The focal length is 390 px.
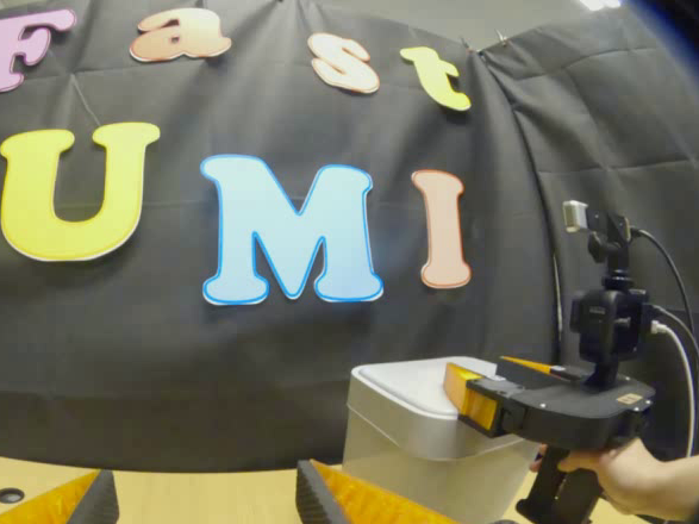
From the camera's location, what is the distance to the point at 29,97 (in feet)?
1.883

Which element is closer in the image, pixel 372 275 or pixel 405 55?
pixel 372 275

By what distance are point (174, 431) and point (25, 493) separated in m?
0.327

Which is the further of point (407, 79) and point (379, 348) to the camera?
point (407, 79)

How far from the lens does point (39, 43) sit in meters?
0.593

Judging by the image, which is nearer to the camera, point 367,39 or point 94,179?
point 94,179

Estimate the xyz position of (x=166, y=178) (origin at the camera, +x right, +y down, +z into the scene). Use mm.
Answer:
(-351, -202, 683)

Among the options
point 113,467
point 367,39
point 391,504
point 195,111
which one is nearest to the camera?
point 391,504

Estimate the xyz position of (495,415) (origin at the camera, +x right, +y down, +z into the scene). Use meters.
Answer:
(0.128, 0.125, 0.268)

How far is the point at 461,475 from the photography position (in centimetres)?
31.0

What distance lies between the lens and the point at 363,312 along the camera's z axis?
0.811 m

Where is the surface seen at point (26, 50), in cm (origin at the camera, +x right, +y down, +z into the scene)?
(-71.4, -68.6, 57.6)

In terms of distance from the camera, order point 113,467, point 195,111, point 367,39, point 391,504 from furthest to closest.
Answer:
point 367,39, point 195,111, point 113,467, point 391,504

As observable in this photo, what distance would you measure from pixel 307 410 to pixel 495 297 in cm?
64.9

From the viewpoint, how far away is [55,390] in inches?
20.01

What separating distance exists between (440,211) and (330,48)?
0.594m

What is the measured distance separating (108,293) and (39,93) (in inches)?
23.31

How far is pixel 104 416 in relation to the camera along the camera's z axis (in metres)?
0.545

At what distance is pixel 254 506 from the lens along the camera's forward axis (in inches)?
19.79

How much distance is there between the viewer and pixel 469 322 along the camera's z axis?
97.9cm

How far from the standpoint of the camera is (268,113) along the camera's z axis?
32.78 inches

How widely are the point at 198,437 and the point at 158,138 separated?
0.714 meters

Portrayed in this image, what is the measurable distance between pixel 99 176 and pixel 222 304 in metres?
0.394
